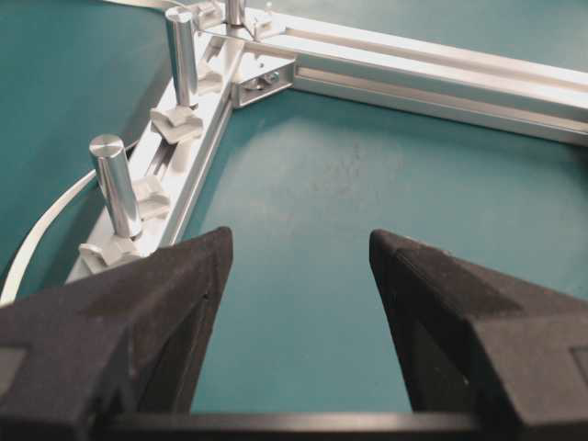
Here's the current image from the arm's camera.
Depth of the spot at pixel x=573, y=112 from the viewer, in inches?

12.7

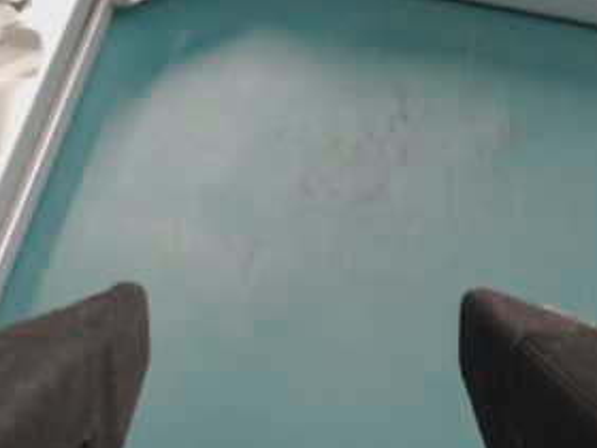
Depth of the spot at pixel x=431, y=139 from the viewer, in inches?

12.7

